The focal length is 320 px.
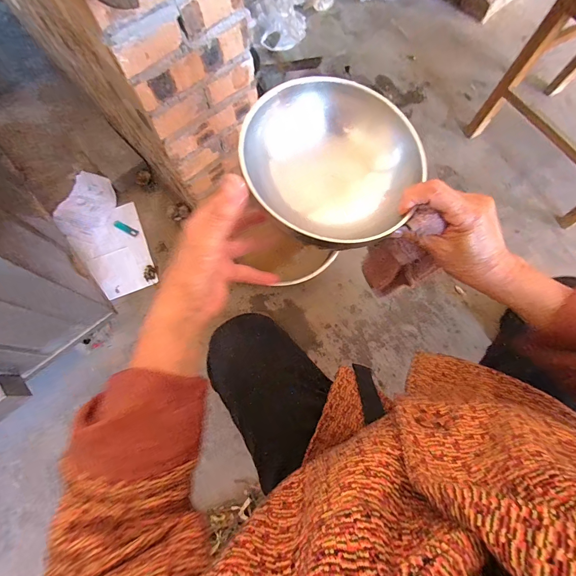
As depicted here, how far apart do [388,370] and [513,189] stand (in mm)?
675

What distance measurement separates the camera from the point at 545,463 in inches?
7.50

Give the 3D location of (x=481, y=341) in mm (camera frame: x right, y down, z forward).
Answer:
(488, 134, 806)

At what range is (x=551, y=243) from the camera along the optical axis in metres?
0.880

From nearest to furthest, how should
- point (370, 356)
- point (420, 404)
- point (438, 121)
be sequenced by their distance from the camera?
point (420, 404) < point (370, 356) < point (438, 121)

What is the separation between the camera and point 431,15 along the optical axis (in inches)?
43.19

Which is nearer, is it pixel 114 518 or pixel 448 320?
pixel 114 518

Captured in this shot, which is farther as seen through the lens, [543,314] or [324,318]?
[324,318]

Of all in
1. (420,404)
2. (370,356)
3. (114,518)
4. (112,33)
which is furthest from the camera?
(370,356)

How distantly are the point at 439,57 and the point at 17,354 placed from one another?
1.469 m

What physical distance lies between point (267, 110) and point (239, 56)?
0.430 metres

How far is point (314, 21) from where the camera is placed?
1144mm

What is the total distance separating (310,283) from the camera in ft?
2.802

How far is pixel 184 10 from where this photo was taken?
0.491 meters

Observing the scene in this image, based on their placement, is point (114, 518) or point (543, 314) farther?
point (543, 314)

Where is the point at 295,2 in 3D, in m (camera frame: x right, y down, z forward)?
(0.028, -0.982, 1.130)

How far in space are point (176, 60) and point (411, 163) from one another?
452 millimetres

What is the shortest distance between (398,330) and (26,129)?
4.343ft

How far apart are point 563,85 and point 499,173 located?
1.083ft

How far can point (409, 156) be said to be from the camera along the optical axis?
311mm

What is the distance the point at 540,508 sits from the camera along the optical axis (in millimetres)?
150

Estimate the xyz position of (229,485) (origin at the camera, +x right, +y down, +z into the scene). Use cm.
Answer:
(-13.7, 46.2, 75.4)

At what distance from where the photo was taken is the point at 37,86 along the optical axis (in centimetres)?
109.8
